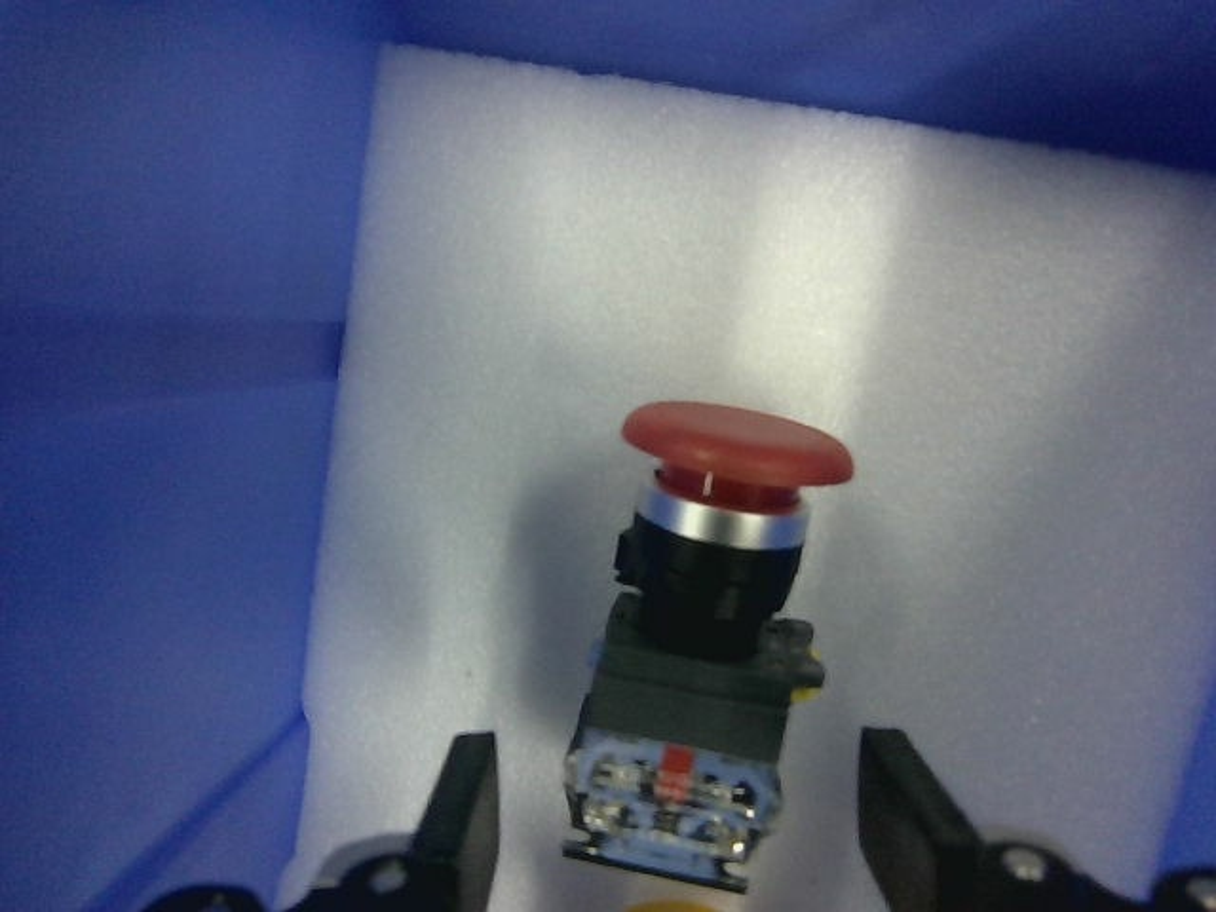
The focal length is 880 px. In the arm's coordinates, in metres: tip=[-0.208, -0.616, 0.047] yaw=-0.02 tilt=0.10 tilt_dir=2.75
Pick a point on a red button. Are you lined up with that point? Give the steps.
Red button: pixel (734, 570)
Going straight down, the gripper lands at: (677, 776)
Gap right in the picture: about 0.010 m
Gap up in the picture: about 0.041 m
Picture right, in the arm's axes = (cos(yaw), sin(yaw)) = (cos(-0.02), sin(-0.02)) = (1.000, -0.020)
Picture up, in the arm's axes = (-sin(yaw), cos(yaw)) = (0.020, 1.000)
Move = gap right * picture right + gap up * picture up = 0.010 * (1.000, -0.020) + 0.041 * (0.020, 1.000) = (0.011, 0.041) m
New position = tip + move = (-0.208, -0.616) + (0.011, 0.041) = (-0.197, -0.575) m
Length of the move = sqrt(0.011^2 + 0.041^2) = 0.042 m
Lined up (within 0.02 m)? 0.042 >= 0.02, so no
